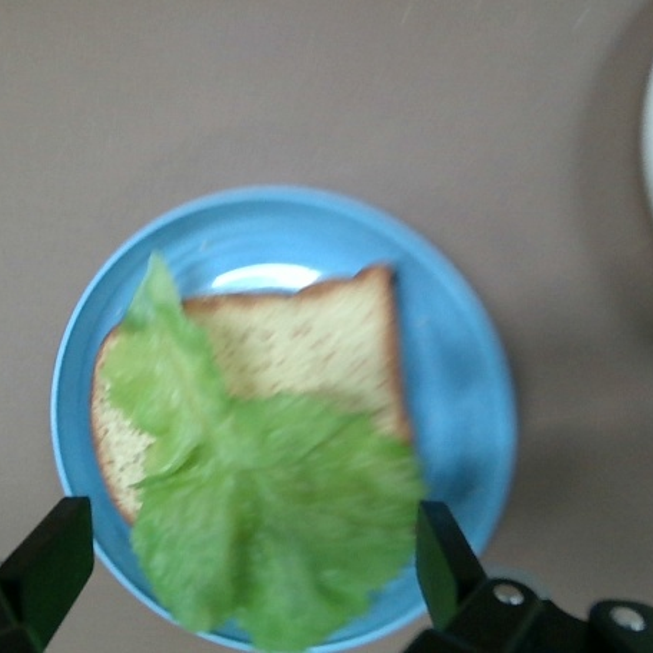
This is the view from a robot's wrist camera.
- Report the depth value at the bread slice @ <324, 338>.
- 226mm
- From the tips of the fingers, how far is it to the blue plate @ <272, 236>?
- 119mm
- With respect to the gripper, is the bread slice @ <324, 338> located on the left or on the right?
- right
